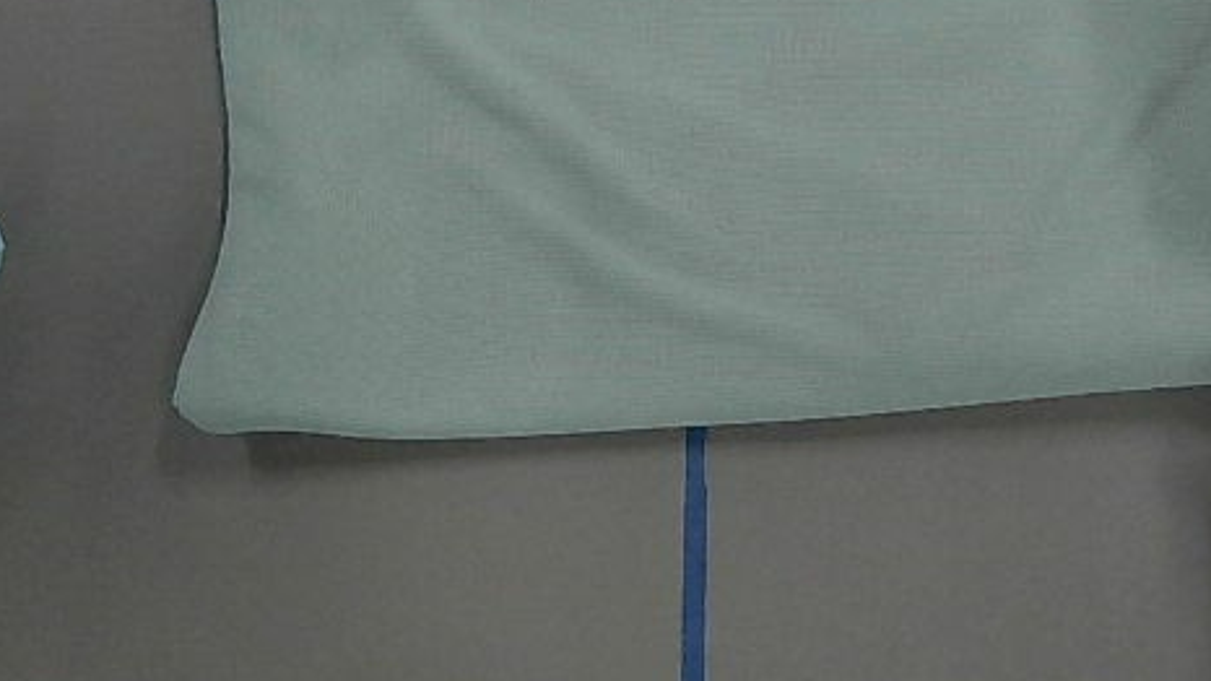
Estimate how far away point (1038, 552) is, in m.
0.798
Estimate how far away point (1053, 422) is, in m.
0.821
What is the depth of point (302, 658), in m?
0.782
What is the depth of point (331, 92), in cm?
85.6
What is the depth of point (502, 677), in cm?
77.9
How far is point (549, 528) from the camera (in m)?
0.798
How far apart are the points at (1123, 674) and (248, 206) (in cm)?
44.1
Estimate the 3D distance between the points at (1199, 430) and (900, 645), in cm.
16.8
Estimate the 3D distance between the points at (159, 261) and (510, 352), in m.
0.175
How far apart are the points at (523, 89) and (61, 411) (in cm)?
25.5
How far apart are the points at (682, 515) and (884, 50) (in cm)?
24.1
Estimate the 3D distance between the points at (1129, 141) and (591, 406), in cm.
28.0
